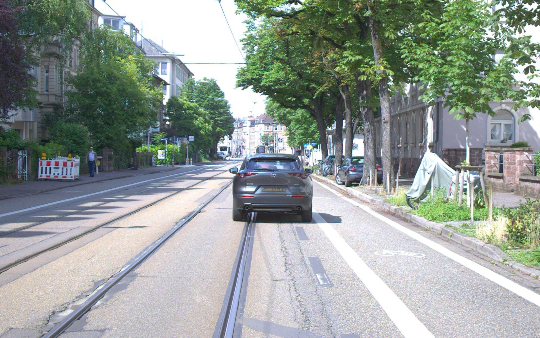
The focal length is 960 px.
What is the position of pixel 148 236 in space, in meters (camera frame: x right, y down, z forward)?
(-2.20, 1.28, 17.67)

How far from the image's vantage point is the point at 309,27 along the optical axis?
44994 millimetres

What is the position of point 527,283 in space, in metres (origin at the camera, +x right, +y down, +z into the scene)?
(3.28, 1.48, 12.19)

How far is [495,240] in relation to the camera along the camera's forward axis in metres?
16.1

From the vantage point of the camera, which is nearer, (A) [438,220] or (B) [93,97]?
(A) [438,220]

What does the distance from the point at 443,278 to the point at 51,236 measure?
8019mm

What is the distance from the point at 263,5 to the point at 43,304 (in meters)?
32.4

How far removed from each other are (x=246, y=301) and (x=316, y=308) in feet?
2.63

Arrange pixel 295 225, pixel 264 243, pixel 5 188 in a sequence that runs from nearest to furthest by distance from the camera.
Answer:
1. pixel 264 243
2. pixel 295 225
3. pixel 5 188

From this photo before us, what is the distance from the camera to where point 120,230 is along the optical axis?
19023 millimetres

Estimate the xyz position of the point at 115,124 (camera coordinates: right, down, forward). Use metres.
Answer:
(-11.42, -3.04, 72.07)

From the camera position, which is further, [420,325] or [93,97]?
[93,97]

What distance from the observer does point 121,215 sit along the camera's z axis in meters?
23.6

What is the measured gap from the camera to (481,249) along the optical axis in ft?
54.0

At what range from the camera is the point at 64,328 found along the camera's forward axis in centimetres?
854

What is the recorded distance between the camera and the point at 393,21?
35764 mm

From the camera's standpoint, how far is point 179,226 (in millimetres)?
20012

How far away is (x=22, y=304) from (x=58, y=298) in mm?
456

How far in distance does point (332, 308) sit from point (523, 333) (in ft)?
6.23

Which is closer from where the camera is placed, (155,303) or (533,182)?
(155,303)

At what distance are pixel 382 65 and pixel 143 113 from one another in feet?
127

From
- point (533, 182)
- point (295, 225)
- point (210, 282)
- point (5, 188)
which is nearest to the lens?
point (210, 282)

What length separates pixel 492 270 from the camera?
13564mm
